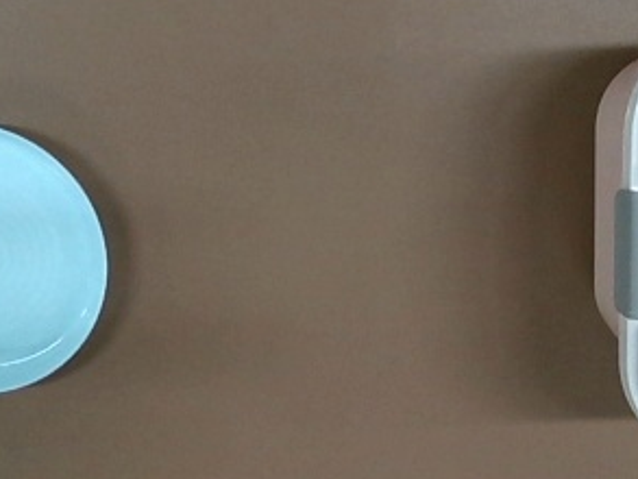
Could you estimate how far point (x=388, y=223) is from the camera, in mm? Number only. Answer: 568
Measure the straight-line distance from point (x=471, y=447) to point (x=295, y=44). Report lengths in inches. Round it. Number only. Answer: 12
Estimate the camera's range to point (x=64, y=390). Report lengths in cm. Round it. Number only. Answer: 59
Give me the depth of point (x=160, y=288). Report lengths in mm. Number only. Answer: 578
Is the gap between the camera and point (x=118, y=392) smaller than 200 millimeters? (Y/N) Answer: N
